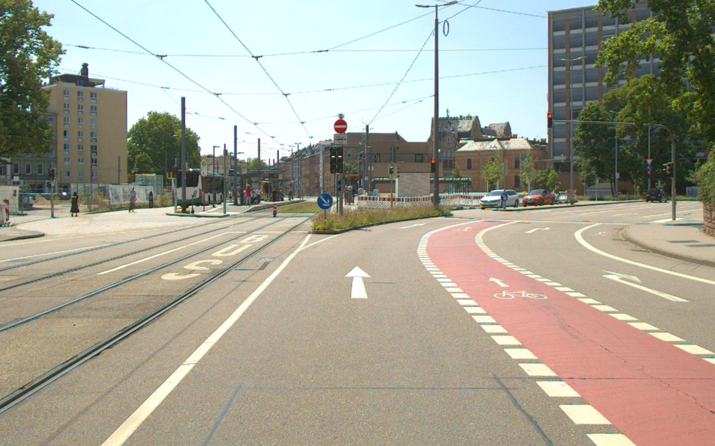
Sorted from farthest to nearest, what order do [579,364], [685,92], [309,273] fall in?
[685,92], [309,273], [579,364]

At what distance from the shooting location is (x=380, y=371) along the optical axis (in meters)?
6.91

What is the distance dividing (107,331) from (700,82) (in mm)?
33444

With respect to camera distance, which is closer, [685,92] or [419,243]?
[419,243]

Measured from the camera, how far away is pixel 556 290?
12.6 m

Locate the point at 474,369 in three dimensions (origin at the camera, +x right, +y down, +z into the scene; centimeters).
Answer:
(107, 128, 703)

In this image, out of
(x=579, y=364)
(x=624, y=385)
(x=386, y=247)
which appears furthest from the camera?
(x=386, y=247)

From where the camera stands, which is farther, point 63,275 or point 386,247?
point 386,247

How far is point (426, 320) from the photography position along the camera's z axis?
9657 millimetres

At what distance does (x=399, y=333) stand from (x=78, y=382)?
3556 mm

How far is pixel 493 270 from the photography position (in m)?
16.0

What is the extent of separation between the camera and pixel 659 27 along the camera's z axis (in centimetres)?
3922

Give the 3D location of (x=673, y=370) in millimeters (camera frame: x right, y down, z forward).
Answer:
(2854, 1275, 6876)

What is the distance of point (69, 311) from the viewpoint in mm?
10277

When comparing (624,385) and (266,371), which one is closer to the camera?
(624,385)

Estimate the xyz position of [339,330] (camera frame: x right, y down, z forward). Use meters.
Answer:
(-0.22, 1.19, 8.97)

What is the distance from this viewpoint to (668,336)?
8.57 m

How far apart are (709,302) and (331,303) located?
5.65 meters

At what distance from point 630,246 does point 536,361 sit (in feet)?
59.9

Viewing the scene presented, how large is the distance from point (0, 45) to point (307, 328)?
7406cm

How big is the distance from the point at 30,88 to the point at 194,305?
6907cm

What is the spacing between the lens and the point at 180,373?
22.5 feet

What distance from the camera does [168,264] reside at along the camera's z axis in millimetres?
17025
